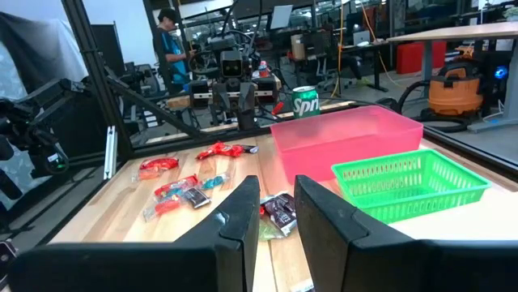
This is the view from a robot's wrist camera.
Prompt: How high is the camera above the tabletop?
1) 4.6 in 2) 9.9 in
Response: 2)

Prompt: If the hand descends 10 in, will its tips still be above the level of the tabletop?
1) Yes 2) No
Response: 2)

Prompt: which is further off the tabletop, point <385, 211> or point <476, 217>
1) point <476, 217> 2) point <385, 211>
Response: 1)

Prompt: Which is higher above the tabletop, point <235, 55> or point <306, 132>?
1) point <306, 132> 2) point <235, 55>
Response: 2)

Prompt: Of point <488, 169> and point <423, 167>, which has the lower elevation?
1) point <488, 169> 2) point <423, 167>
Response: 1)

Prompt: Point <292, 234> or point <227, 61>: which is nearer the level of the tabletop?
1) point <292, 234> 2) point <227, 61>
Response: 1)

